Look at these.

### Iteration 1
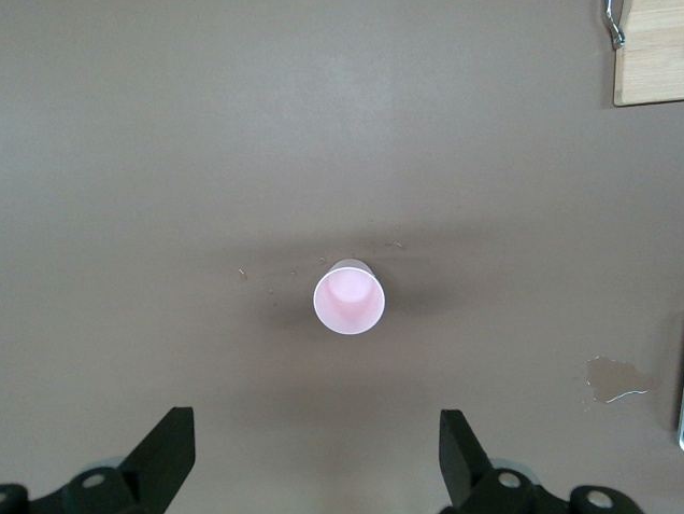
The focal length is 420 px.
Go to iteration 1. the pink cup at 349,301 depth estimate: 533 millimetres

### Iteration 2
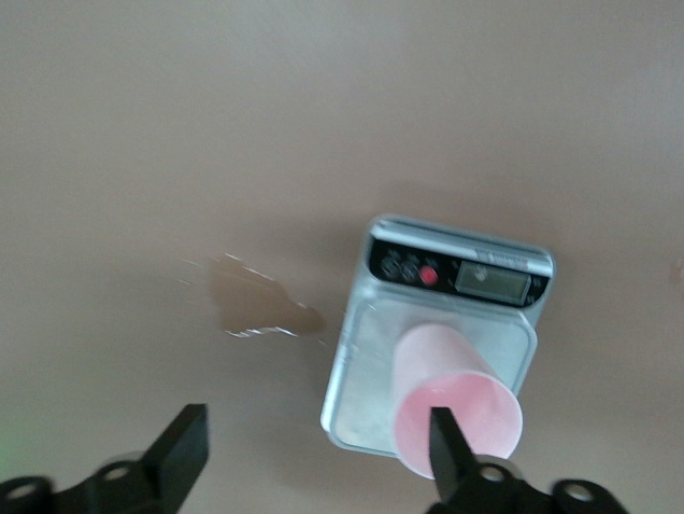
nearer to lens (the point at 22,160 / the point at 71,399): the point at 22,160
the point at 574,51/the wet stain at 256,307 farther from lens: the wet stain at 256,307
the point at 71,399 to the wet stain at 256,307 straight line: 204 millimetres

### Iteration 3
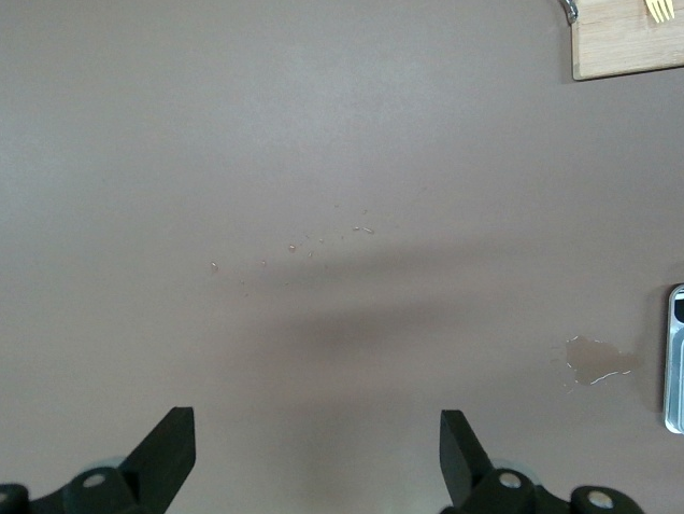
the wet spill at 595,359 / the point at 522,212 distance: 226 millimetres
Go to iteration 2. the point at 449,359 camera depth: 257 millimetres
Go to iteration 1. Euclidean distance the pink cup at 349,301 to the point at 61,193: 383 millimetres
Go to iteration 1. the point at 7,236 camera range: 532 millimetres
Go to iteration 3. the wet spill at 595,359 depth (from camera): 547 millimetres
